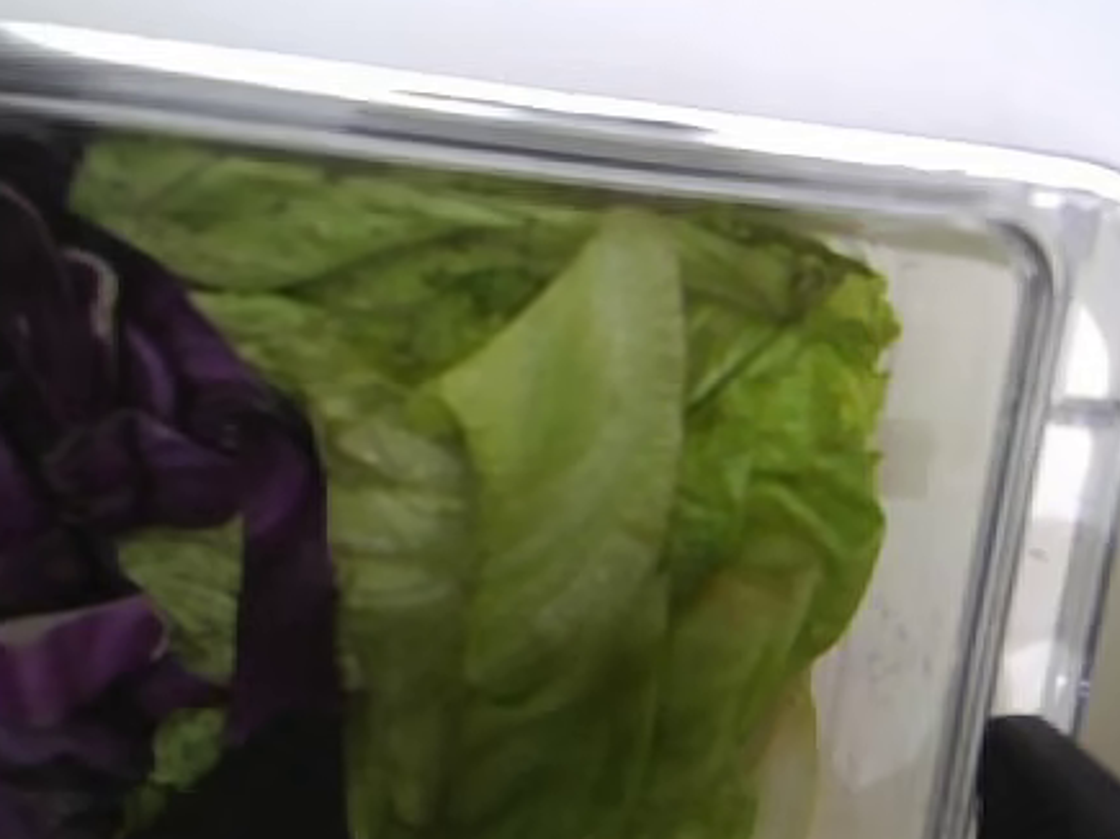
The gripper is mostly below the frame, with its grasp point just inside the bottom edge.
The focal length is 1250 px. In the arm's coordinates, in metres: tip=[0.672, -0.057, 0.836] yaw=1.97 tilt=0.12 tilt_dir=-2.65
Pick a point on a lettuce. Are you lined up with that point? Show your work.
Lettuce: at (583, 660)
Going straight down, the gripper lands at: (662, 707)
Offset right in the picture ≈ -0.008 m
Offset up in the picture ≈ 0.006 m
Picture right, in the arm's axes = (cos(yaw), sin(yaw)) = (cos(1.97), sin(1.97)) = (-0.389, 0.921)
Picture up, in the arm's axes = (-sin(yaw), cos(yaw)) = (-0.921, -0.389)
Move = offset right × picture right + offset up × picture up = -0.008 × (-0.389, 0.921) + 0.006 × (-0.921, -0.389) = (-0.002, -0.010) m
New position = tip + move = (0.672, -0.057) + (-0.002, -0.010) = (0.670, -0.067) m
Length of the move = √((-0.002)² + (-0.010)²) = 0.010 m
Lined up (within 0.02 m)? 0.010 < 0.02, so yes
